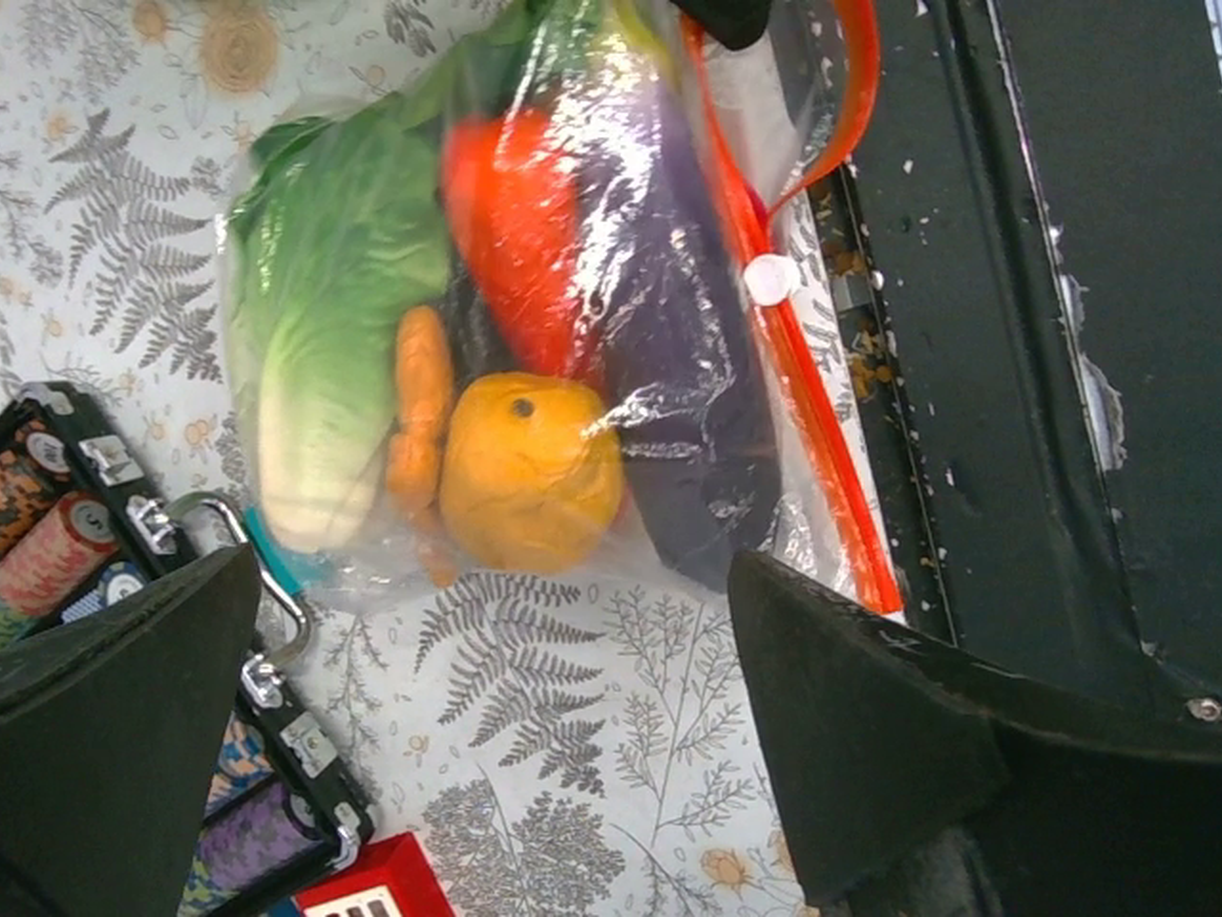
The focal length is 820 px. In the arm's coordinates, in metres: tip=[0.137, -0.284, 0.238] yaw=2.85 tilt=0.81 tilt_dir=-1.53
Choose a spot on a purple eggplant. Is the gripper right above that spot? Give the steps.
Purple eggplant: pixel (636, 170)
Where the gripper would land: (665, 454)
Error right in the picture ≈ 0.007 m (measured in the arm's xy plane; from this camera angle, the point appears left of the landing spot)
Error up in the picture ≈ 0.091 m
Picture right, in the arm's axes = (cos(yaw), sin(yaw)) = (cos(2.85), sin(2.85)) = (-0.958, 0.287)
Picture up, in the arm's axes = (-sin(yaw), cos(yaw)) = (-0.287, -0.958)
Move = error right × picture right + error up × picture up = 0.007 × (-0.958, 0.287) + 0.091 × (-0.287, -0.958) = (-0.033, -0.085) m
New position = tip + move = (0.137, -0.284) + (-0.033, -0.085) = (0.104, -0.369) m
Length of the move = √((-0.033)² + (-0.085)²) = 0.091 m
Lined up (within 0.02 m)? 0.091 ≥ 0.02, so no
